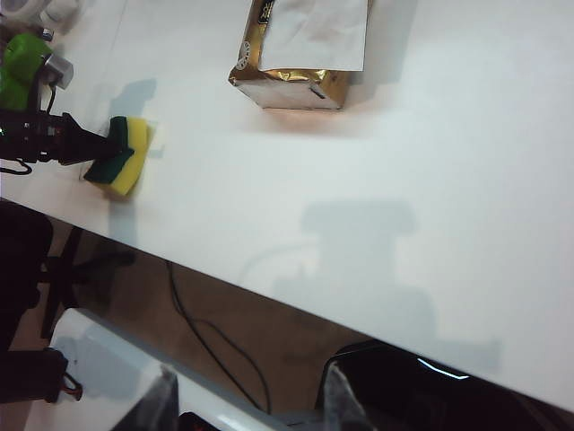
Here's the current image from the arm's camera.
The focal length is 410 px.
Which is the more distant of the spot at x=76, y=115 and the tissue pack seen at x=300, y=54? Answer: the spot at x=76, y=115
